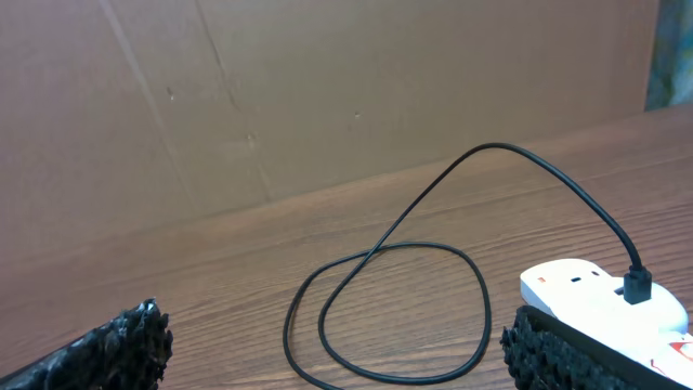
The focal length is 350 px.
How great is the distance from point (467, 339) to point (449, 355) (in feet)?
0.071

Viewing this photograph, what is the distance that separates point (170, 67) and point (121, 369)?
59.8 centimetres

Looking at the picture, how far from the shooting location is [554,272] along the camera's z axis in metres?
0.299

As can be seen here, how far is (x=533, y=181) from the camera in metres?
0.483

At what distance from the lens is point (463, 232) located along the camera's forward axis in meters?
0.423

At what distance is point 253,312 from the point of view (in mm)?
392

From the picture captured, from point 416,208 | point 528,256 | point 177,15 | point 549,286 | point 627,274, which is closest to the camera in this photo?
point 627,274

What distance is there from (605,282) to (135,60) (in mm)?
680

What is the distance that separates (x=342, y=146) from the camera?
0.616m

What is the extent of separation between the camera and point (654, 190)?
0.401 metres

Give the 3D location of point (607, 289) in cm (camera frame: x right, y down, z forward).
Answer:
(17.7, 6.5, 23.3)

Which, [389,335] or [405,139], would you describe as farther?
[405,139]

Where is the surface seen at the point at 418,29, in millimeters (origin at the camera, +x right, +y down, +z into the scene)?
(116, -252, 539)

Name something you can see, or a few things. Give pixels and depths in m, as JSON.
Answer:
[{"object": "socket", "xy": [606, 298], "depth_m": 0.228}]

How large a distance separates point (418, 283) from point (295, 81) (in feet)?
1.244

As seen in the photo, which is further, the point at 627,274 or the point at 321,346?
the point at 321,346

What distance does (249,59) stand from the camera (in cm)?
56.1

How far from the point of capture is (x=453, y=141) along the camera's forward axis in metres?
0.609
